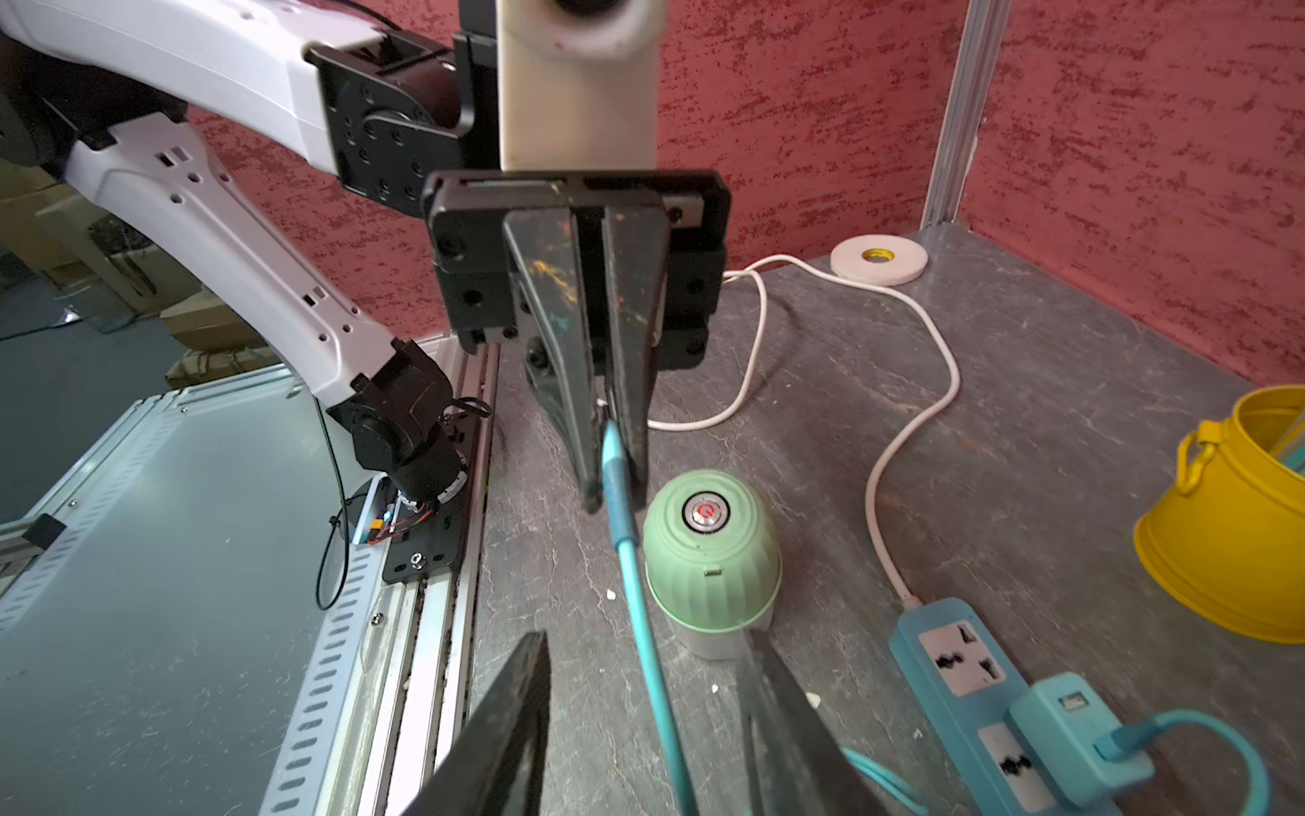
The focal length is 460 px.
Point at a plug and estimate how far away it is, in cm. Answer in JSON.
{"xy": [1062, 715], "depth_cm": 21.3}
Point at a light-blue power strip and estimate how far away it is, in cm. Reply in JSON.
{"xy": [958, 670], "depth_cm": 27.0}
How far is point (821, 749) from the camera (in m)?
0.066
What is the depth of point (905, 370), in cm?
49.2
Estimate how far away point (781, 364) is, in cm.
53.3
